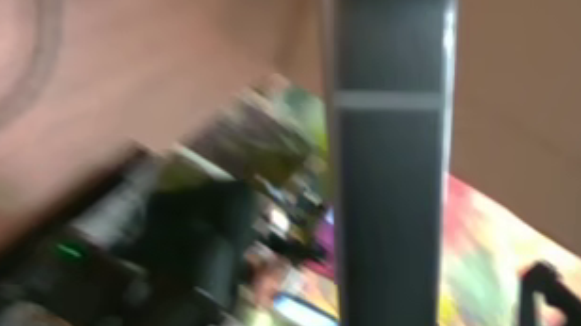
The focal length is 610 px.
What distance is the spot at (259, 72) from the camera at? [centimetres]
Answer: Roughly 89.4 centimetres
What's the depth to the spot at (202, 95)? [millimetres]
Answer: Roughly 728 millimetres
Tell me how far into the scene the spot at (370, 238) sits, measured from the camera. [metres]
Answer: Roughly 0.052 metres
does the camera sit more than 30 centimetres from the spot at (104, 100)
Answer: Yes
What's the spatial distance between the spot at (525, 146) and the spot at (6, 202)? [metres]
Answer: Roughly 0.678 metres
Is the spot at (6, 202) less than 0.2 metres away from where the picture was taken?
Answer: No
